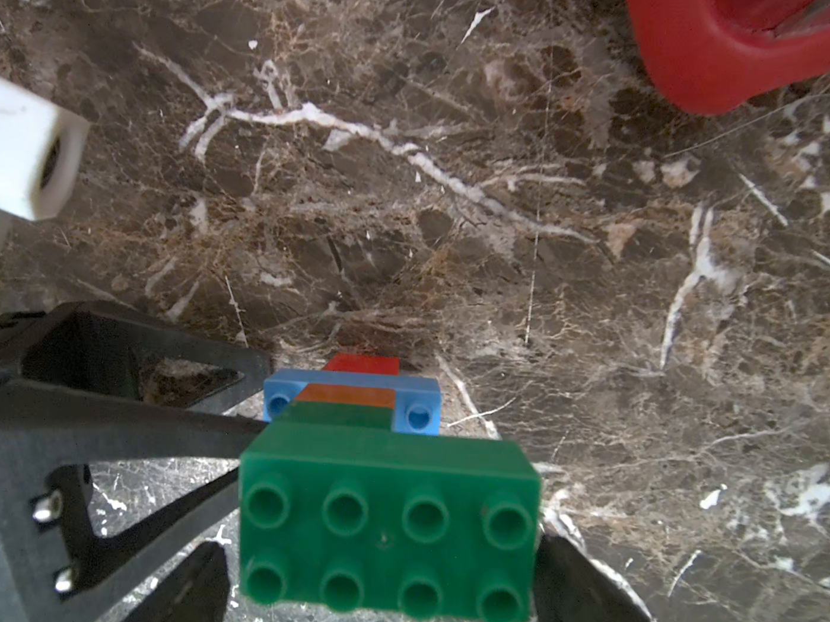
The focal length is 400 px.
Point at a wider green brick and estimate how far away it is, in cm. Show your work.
Location: (386, 519)
Edge pixels: (241, 507), (535, 536)
Apparent size = sqrt((535 - 241)**2 + (536 - 507)**2) = 295 px
Physical size ~ 5.8 cm
Distance = focal length * physical size / apparent size = 400 * 5.8 / 295 = 7.9 cm
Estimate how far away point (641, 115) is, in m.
0.179
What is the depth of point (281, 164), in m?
0.191
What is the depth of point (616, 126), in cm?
18.0
